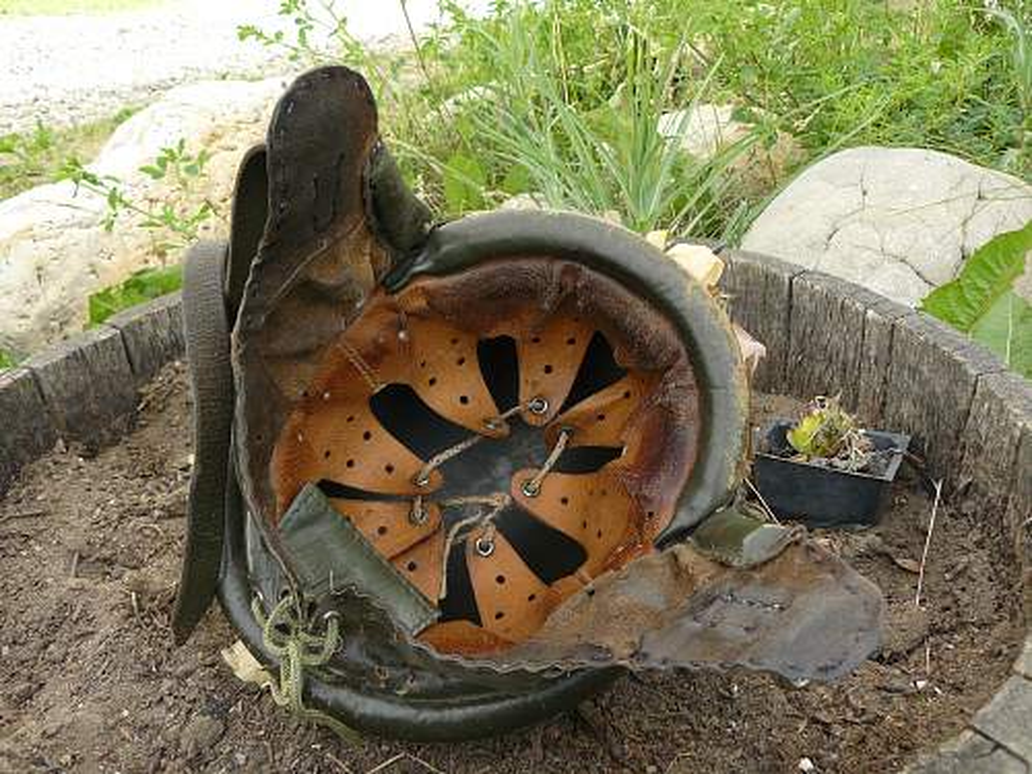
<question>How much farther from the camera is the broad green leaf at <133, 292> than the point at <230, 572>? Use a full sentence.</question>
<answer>Relative to the camera, the broad green leaf at <133, 292> is deeper than the point at <230, 572> by 36.8 cm.</answer>
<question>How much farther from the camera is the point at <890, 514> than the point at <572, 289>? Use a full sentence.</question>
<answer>Relative to the camera, the point at <890, 514> is deeper than the point at <572, 289> by 15.6 cm.</answer>
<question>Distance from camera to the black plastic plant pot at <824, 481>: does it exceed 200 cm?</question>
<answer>nope</answer>
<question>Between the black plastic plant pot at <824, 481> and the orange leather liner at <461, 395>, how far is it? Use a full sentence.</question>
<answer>In the real scene, the orange leather liner at <461, 395> and the black plastic plant pot at <824, 481> are separated by 23.3 cm, point to point.</answer>
